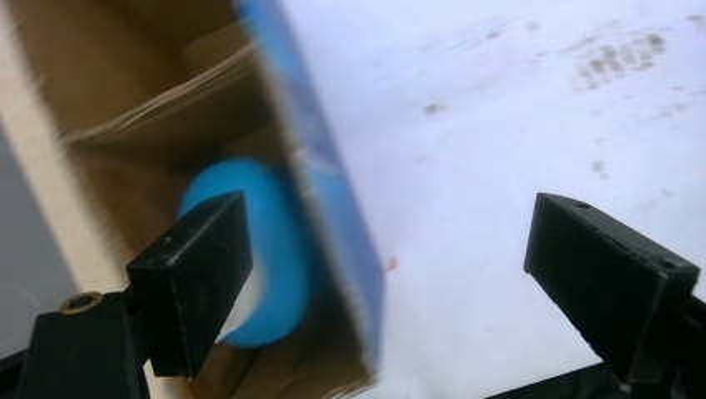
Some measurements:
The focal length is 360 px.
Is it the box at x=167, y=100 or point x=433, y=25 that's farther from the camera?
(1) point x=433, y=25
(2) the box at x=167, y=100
(1)
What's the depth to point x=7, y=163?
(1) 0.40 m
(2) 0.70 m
(1)
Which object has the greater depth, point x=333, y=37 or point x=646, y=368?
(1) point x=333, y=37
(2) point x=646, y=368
(1)
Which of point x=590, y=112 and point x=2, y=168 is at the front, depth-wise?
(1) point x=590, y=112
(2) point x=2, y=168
(1)
